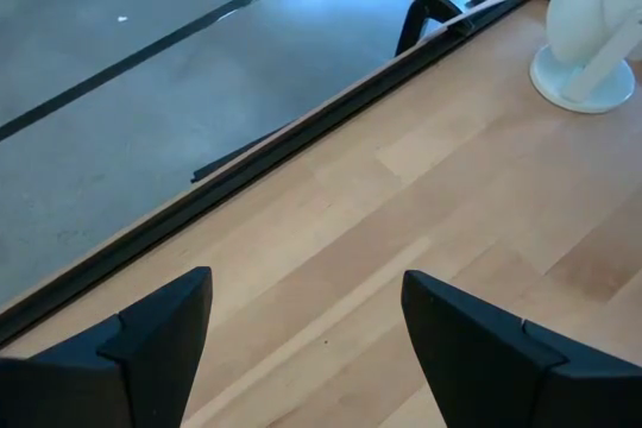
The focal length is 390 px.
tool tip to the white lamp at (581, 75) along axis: 31.9 cm
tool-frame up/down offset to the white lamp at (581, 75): 5.9 cm up
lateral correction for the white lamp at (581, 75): Right
